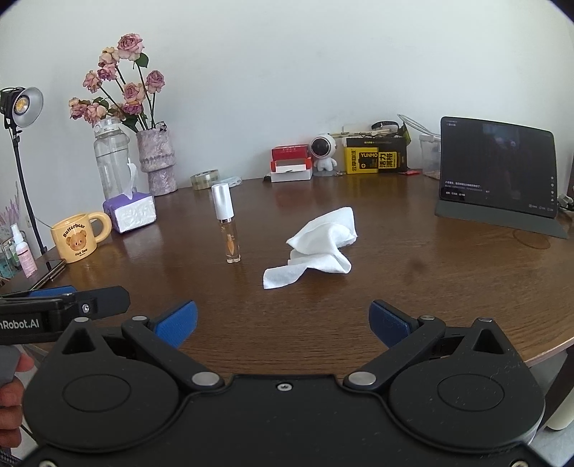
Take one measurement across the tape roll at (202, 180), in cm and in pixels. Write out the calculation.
Physical span ≈ 9.5 cm
Opposite edges: (191, 183), (219, 176)
Span in pixels = √((219 - 191)² + (183 - 176)²) = 29 px
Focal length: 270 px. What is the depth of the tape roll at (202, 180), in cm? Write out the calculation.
Distance from the camera = focal length × physical span / span in pixels = 270 × 9.5 / 29 = 88.4 cm
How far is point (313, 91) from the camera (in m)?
0.759
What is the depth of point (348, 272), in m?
0.283
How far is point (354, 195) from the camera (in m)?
0.573
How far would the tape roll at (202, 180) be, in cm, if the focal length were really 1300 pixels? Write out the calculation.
Distance from the camera = focal length × physical span / span in pixels = 1300 × 9.5 / 29 = 425.9 cm
